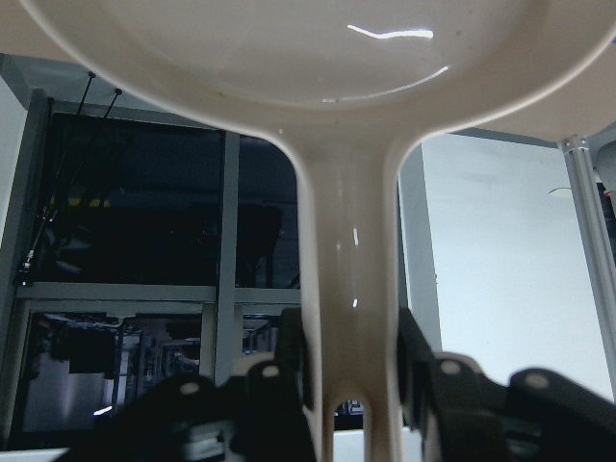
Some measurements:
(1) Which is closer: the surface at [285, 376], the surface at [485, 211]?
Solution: The surface at [285, 376].
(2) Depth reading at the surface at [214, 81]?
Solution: ~173 mm.
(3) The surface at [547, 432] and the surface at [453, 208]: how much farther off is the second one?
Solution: ~1590 mm.
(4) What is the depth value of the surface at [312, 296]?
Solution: ~137 mm.
